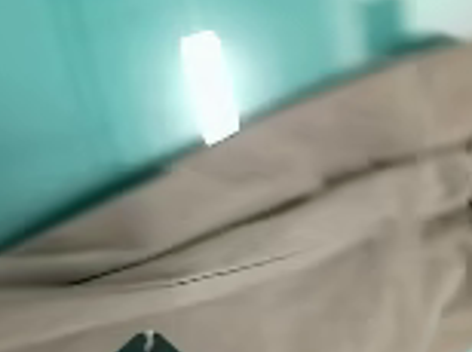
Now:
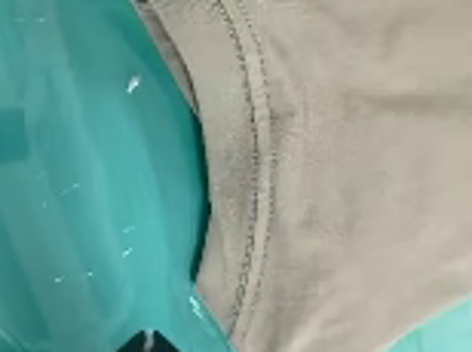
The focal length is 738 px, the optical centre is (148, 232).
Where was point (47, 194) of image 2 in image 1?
out of view
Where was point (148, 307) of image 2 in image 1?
out of view
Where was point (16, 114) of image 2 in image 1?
out of view
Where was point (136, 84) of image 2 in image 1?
out of view
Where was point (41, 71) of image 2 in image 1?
out of view
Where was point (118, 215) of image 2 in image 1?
out of view
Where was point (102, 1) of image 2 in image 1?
out of view
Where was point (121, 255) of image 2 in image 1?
out of view
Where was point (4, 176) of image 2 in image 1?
out of view
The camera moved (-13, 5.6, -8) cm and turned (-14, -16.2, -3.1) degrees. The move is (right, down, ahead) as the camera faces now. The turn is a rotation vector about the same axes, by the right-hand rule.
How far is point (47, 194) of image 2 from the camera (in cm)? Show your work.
Match in image 1: out of view, so can't triangulate
Depth ≈ 31.5 cm
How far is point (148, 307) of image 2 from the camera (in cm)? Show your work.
Match in image 1: out of view, so can't triangulate
Depth ≈ 34.5 cm
